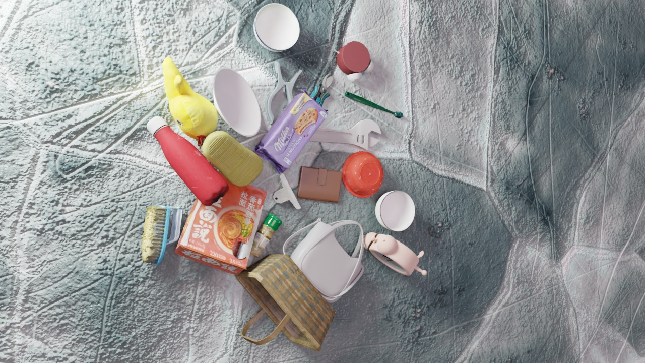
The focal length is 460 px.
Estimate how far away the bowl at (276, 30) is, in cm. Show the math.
Opposite edges: (276, 3), (276, 52)
True span ≈ 12.5 cm
Span in pixels = 52 - 3 = 49 px
Distance = focal length * true span / span in pixels = 460 * 12.5 / 49 = 117.3 cm
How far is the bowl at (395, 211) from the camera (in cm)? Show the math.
Opposite edges: (395, 190), (395, 231)
True span ≈ 11.5 cm
Span in pixels = 231 - 190 = 41 px
Distance = focal length * true span / span in pixels = 460 * 11.5 / 41 = 129.0 cm
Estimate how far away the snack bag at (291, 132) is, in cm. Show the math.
Opposite edges: (314, 100), (269, 161)
True span ≈ 19.1 cm
Span in pixels = sqrt((314 - 269)^2 + (161 - 100)^2) = 76 px
Distance = focal length * true span / span in pixels = 460 * 19.1 / 76 = 115.6 cm
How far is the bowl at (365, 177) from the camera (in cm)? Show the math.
Opposite edges: (362, 151), (362, 197)
True span ≈ 12.9 cm
Span in pixels = 197 - 151 = 46 px
Distance = focal length * true span / span in pixels = 460 * 12.9 / 46 = 129.0 cm
